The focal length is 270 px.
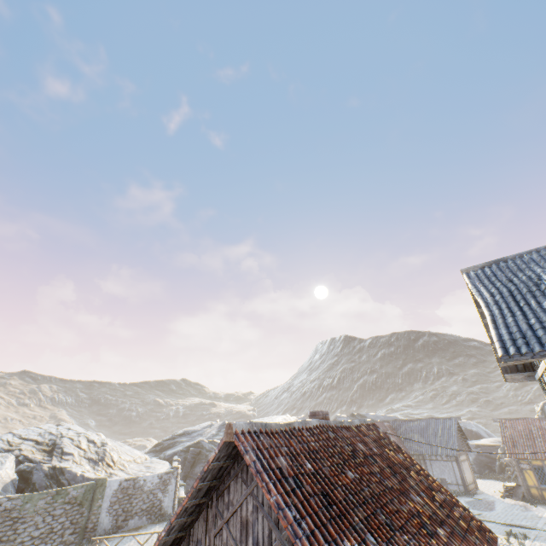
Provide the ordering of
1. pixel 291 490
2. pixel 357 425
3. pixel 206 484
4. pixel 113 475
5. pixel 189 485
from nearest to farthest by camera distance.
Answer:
pixel 291 490 < pixel 206 484 < pixel 357 425 < pixel 113 475 < pixel 189 485

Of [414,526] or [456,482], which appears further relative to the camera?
[456,482]

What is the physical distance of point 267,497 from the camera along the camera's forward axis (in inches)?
177

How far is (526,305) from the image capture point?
20.1ft

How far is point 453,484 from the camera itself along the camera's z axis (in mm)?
25203

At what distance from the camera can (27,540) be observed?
15016 millimetres

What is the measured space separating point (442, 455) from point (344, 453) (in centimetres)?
2750

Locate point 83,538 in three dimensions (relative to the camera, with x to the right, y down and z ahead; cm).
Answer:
(-1165, 1631, 1675)

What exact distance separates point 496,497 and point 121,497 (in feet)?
98.2

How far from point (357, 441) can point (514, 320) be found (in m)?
5.41

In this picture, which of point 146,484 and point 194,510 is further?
point 146,484

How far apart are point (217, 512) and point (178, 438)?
39915mm

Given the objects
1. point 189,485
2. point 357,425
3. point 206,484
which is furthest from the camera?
point 189,485

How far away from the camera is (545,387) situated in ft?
22.5

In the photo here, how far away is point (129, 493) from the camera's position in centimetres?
1936

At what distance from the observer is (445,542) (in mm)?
6066

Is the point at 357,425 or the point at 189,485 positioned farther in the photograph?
the point at 189,485

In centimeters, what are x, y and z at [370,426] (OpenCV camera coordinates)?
(365, 571, 1019)

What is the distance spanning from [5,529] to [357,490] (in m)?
20.3

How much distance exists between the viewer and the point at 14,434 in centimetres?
2412

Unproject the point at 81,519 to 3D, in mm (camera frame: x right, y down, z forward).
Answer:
(-11916, 15312, 16984)

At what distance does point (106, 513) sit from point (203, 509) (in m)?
18.7

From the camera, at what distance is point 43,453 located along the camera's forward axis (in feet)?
74.6
